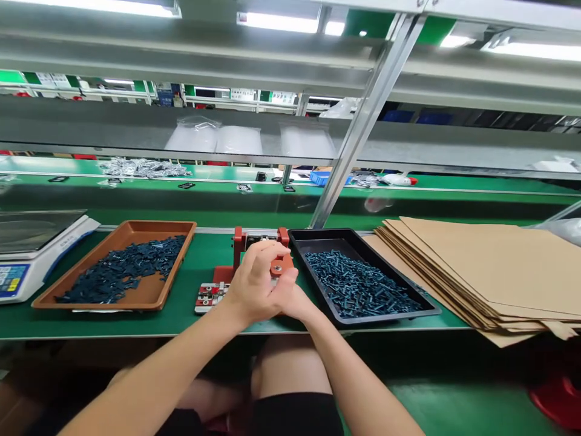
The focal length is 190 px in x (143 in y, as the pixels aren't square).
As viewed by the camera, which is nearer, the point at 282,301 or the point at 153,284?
the point at 282,301

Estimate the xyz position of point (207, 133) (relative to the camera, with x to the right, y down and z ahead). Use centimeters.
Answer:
(-25.5, -34.5, 54.3)

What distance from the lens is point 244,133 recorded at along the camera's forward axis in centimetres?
57.9

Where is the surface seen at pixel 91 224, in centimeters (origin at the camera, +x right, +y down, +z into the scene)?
(-66.6, 2.9, 51.6)

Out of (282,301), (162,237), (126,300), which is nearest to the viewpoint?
(282,301)

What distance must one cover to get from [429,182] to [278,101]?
3.264 meters

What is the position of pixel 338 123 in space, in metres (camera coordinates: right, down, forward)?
(0.172, -0.476, 0.768)

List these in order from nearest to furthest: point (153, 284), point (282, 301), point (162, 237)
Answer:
1. point (282, 301)
2. point (153, 284)
3. point (162, 237)

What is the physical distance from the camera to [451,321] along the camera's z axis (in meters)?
0.553

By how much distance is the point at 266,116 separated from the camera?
0.646 m

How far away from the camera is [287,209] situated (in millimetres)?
1513

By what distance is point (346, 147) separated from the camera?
1.771ft

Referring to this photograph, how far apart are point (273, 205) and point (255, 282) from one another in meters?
1.222

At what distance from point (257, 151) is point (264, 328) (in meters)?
0.605

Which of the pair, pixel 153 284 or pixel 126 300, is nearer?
pixel 126 300

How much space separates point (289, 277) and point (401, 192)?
170.5 cm

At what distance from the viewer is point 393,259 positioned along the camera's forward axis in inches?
29.61

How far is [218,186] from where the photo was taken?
1169mm

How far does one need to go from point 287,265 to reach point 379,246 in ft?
1.705

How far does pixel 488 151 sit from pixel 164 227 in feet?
3.904

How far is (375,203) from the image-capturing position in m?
1.784

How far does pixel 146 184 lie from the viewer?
104.1 cm
